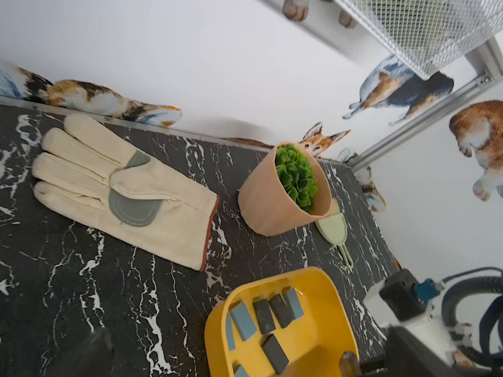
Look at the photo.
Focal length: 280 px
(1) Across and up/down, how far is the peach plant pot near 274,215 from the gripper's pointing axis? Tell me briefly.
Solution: You'd move 0.034m right and 0.159m down.
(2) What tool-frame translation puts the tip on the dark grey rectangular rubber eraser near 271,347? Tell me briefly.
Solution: Move 0.027m right, 0.300m down and 0.204m forward.
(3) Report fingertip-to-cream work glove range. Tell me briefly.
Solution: 0.341m from the fingertips.
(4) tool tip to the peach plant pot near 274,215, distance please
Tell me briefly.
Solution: Close to 0.356m.
